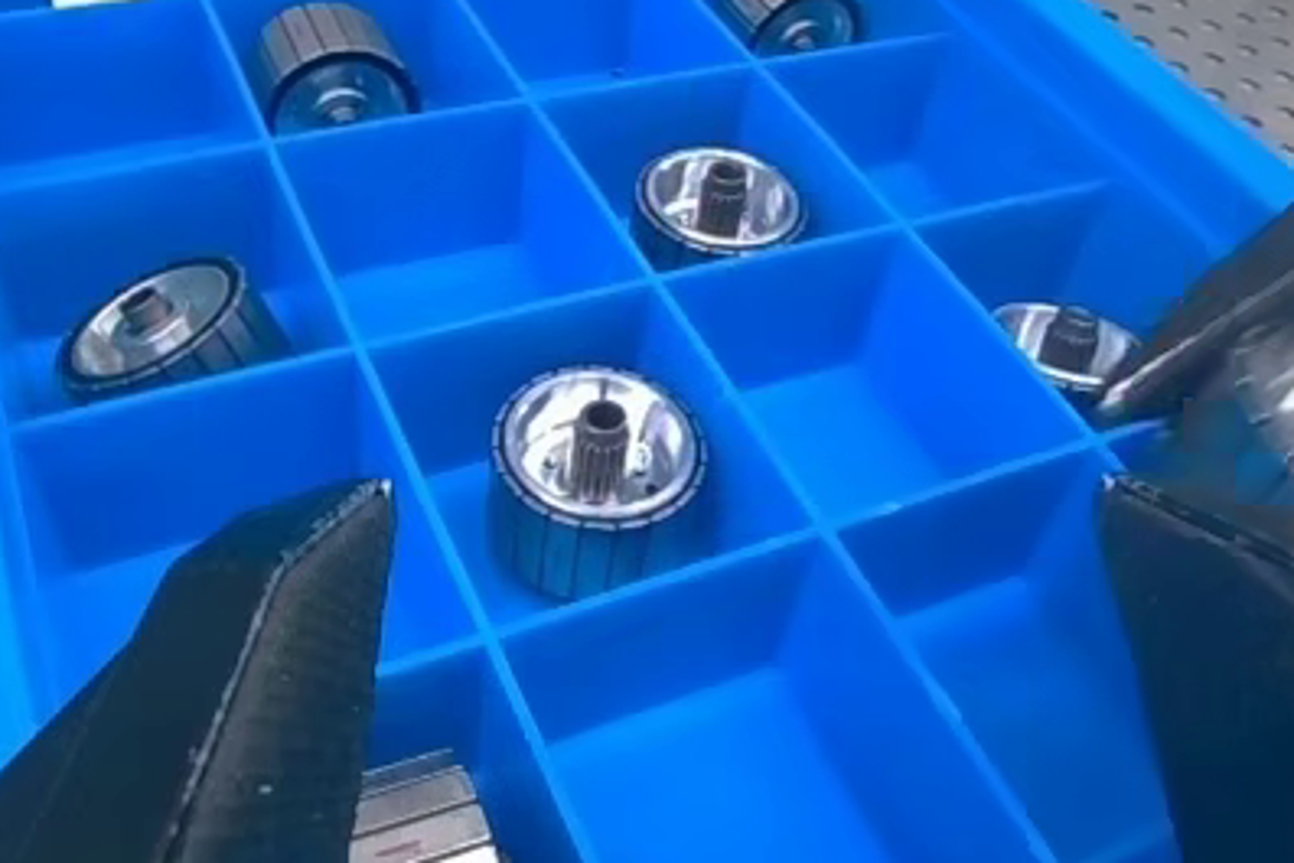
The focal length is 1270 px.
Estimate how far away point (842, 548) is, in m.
0.181
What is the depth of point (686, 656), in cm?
19.0
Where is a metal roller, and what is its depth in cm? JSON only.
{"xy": [330, 66], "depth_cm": 25.3}
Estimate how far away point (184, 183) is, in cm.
22.3
